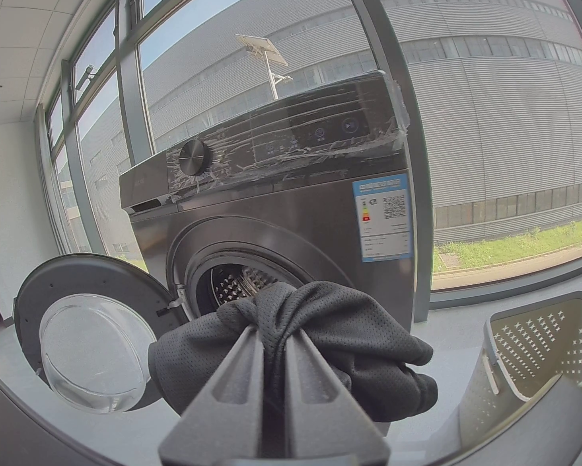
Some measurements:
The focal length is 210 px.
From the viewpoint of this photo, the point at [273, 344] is 0.071 m away.
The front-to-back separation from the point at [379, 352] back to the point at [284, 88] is 0.718 m.
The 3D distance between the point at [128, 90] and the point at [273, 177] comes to 1.513 m.
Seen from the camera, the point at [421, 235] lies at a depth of 0.712 m.
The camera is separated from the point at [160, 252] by 0.418 m.
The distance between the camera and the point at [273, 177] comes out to 0.269 m.
